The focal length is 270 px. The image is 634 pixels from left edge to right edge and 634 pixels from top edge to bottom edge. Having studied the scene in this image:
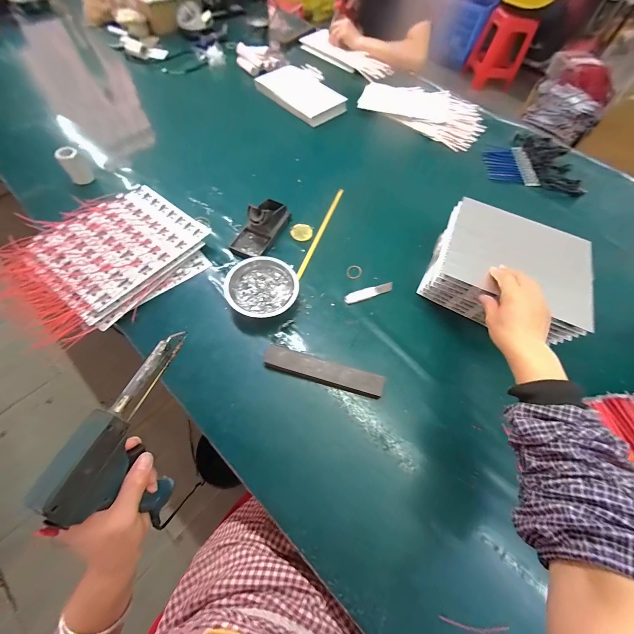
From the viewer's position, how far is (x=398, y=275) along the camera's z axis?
1.895ft

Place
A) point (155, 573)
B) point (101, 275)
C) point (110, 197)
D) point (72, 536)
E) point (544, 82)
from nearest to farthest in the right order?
point (72, 536) < point (101, 275) < point (110, 197) < point (155, 573) < point (544, 82)

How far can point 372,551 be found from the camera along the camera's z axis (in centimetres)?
36.8

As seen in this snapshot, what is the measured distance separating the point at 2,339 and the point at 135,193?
117.9 cm

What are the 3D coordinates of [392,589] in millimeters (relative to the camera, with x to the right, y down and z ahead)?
(97, 351, 355)

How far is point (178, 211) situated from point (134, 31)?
855 millimetres

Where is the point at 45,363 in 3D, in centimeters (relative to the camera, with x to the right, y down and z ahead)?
(-128.8, 21.9, 130.3)

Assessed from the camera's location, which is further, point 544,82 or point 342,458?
point 544,82

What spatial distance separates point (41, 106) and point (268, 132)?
3.341 ft

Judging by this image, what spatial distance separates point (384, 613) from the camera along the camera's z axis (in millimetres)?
340

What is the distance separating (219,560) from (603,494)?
1.647 ft

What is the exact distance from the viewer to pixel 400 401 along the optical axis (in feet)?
1.503

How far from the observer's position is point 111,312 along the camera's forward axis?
0.473 m

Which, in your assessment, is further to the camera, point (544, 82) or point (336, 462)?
point (544, 82)

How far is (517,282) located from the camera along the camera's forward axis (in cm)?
39.4

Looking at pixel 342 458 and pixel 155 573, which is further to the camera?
pixel 155 573

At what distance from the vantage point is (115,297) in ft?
1.553

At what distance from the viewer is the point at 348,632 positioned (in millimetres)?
361

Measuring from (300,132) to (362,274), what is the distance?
1.695ft

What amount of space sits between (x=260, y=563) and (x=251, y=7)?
176.1cm

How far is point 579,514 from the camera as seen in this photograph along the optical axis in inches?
9.44

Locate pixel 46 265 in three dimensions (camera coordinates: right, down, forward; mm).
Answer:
(-482, -92, 490)

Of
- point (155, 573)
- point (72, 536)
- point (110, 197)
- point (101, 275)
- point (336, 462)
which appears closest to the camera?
point (72, 536)
